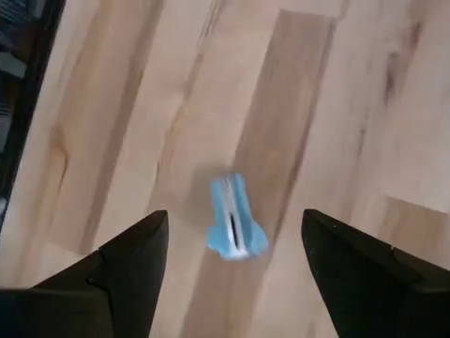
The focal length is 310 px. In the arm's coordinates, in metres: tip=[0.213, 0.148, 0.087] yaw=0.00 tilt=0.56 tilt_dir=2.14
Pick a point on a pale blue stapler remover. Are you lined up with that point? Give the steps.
Pale blue stapler remover: pixel (233, 221)
Where the gripper would land: (276, 210)
Offset right in the image ~ -0.026 m
Offset up in the image ~ -0.007 m
Image right, in the arm's axes = (cos(yaw), sin(yaw)) = (cos(0.00), sin(0.00)) = (1.000, 0.000)
Image up, in the arm's axes = (-sin(yaw), cos(yaw)) = (0.000, 1.000)
Move = offset right * image right + offset up * image up = -0.026 * (1.000, 0.000) + (-0.007) * (0.000, 1.000) = (-0.026, -0.007) m
Target = tip + move = (0.213, 0.148) + (-0.026, -0.007) = (0.187, 0.141) m
Distance to move = sqrt((-0.026)**2 + (-0.007)**2) = 0.027 m
Lined up (within 0.02 m)? 0.027 >= 0.02, so no
